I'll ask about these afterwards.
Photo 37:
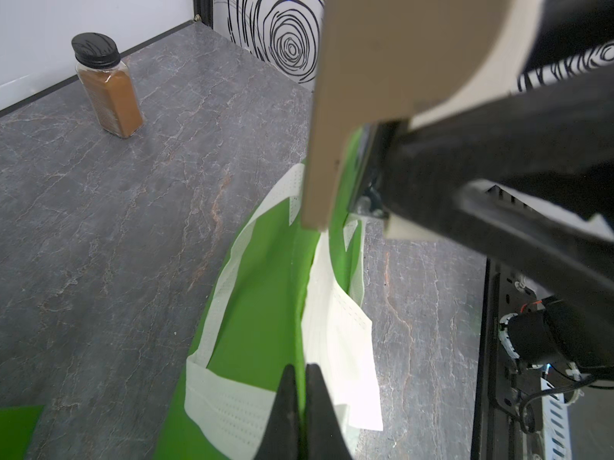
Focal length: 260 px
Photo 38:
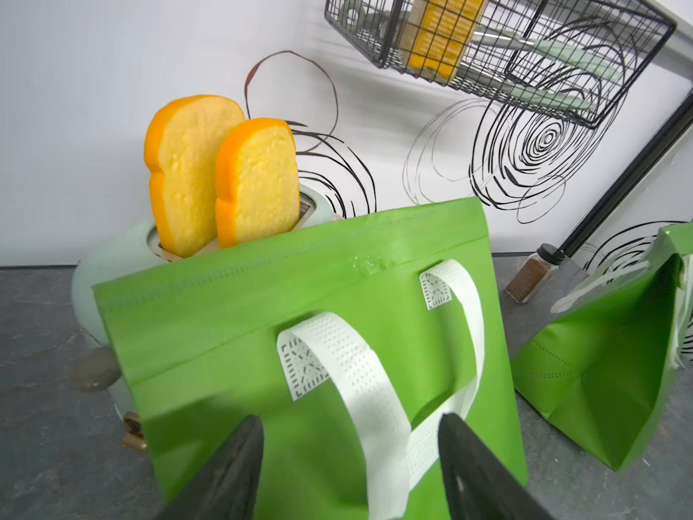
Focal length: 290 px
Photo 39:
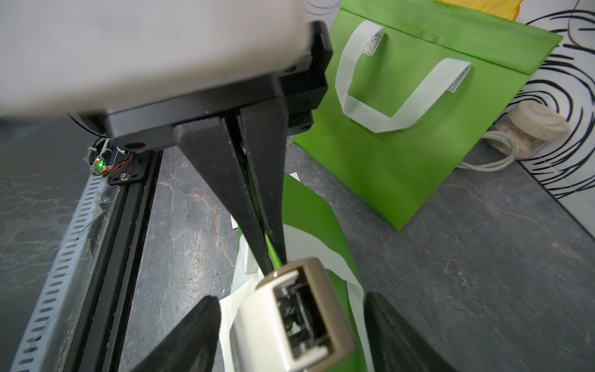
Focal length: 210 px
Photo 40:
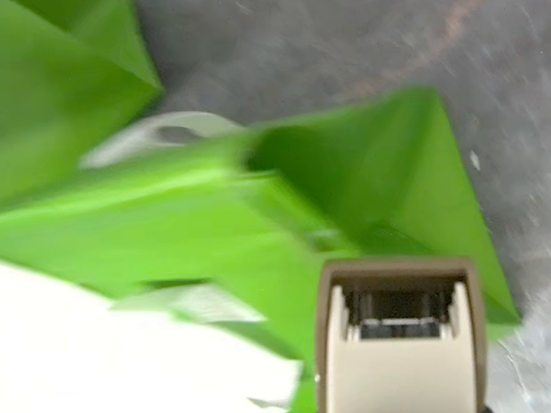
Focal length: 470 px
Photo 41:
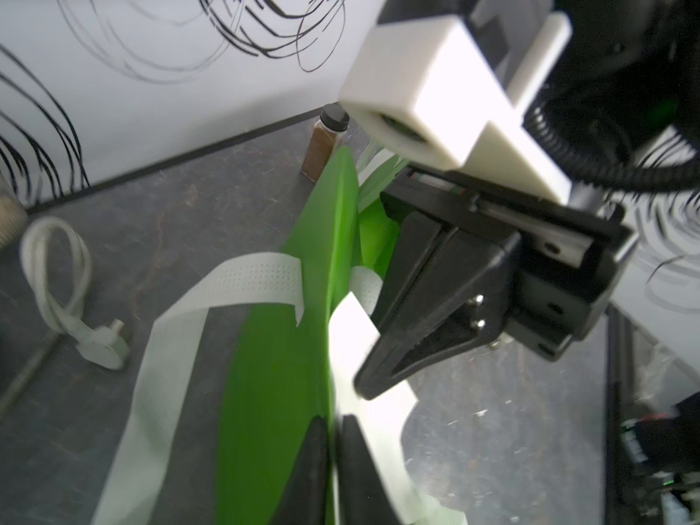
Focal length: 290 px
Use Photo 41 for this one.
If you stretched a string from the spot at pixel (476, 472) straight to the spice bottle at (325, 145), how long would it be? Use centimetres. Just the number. 44.6
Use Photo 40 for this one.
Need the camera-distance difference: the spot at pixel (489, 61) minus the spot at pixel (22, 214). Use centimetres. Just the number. 13.5
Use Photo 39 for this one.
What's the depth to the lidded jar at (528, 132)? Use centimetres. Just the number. 36.2
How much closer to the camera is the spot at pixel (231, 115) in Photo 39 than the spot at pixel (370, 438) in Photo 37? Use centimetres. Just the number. 19.2
